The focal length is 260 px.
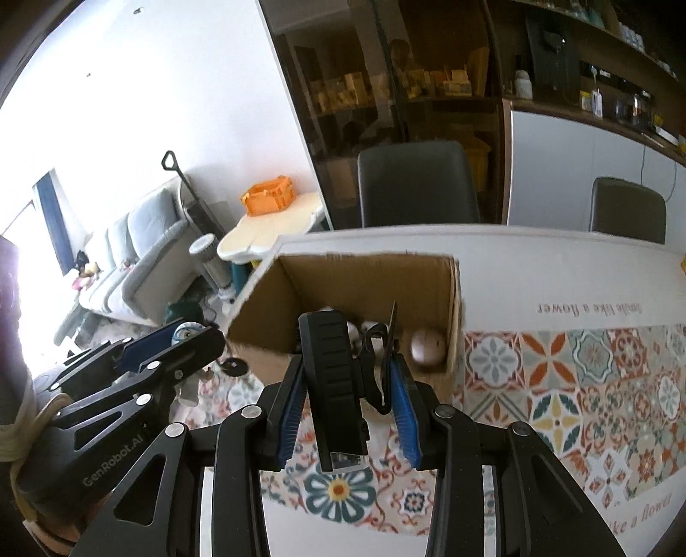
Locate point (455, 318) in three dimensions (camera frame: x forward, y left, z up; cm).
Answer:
(22.0, -9.7, -2.1)

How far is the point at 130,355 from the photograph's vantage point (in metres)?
0.116

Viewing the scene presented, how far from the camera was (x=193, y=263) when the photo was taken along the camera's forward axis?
5.987 feet

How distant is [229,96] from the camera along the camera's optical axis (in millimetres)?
1157

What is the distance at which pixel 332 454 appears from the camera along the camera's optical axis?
0.097m

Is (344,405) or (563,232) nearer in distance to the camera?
(344,405)

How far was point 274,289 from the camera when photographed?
348 millimetres

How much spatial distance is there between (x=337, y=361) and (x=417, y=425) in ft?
0.151

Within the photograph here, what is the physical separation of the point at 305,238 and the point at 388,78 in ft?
2.532

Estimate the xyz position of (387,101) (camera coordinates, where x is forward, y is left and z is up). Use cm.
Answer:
(85.9, -16.5, 79.2)

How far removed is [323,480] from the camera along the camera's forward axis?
0.877 feet

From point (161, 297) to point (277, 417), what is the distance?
196.5cm

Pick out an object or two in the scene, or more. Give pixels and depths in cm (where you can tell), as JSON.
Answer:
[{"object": "patterned tile mat", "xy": [579, 386]}, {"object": "beige ball", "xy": [427, 345], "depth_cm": 32.7}]

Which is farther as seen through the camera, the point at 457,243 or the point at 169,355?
the point at 457,243

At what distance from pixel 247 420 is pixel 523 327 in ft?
1.343

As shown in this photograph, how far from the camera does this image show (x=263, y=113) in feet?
4.041

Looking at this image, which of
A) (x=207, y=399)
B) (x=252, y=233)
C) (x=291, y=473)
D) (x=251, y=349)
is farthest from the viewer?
(x=252, y=233)

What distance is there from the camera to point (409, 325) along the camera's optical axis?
371 millimetres
